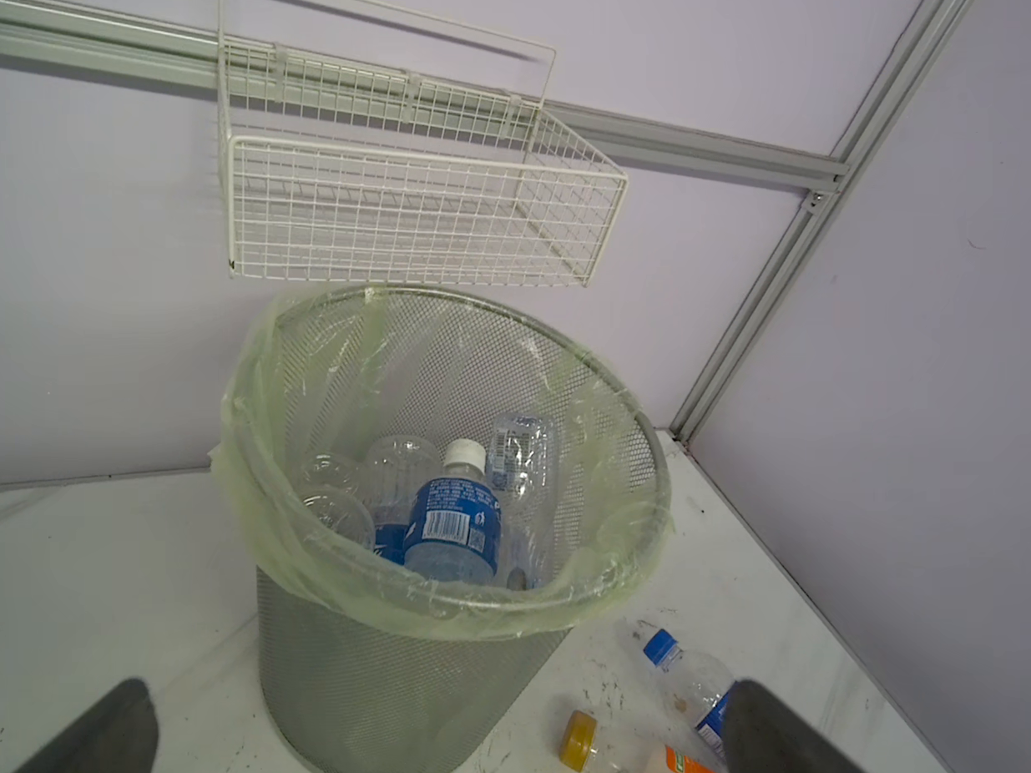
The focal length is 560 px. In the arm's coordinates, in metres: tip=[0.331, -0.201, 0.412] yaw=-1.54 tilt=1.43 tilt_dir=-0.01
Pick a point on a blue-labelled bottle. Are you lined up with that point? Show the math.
Blue-labelled bottle: at (452, 520)
Going straight down, the gripper lands: below the picture
Error right in the picture ~ 0.053 m
Error up in the picture ~ 0.209 m
Picture right, in the arm's axes = (cos(yaw), sin(yaw)) = (cos(-1.54), sin(-1.54)) = (0.031, -1.000)
Picture up, in the arm's axes = (-sin(yaw), cos(yaw)) = (1.000, 0.031)
Move = error right * picture right + error up * picture up = 0.053 * (0.031, -1.000) + 0.209 * (1.000, 0.031) = (0.211, -0.047) m
Target = tip + move = (0.331, -0.201) + (0.211, -0.047) = (0.542, -0.248) m
Length of the move = sqrt(0.211**2 + (-0.047)**2) = 0.216 m
Lined up (within 0.02 m)? 0.216 >= 0.02, so no
